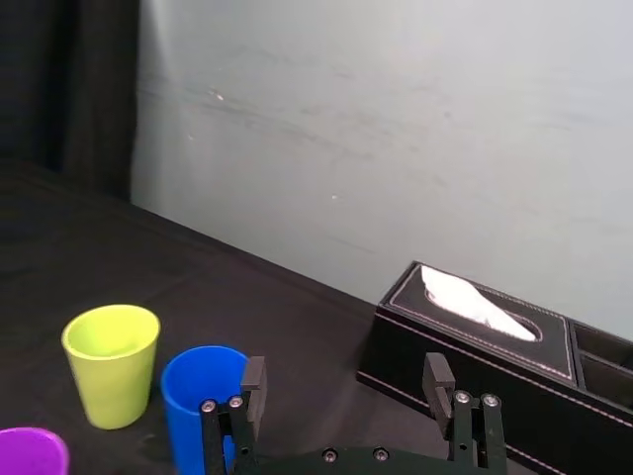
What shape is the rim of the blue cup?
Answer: Round
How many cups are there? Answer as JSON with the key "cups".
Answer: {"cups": 3}
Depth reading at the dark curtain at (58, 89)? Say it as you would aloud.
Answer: Eighty-one centimetres
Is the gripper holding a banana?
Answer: No, it isn't.
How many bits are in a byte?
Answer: Eight bits
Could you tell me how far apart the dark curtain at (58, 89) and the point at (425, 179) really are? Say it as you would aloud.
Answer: Seventy-eight centimetres
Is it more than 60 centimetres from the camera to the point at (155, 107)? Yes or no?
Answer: Yes
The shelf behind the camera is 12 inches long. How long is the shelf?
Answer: 12 inches
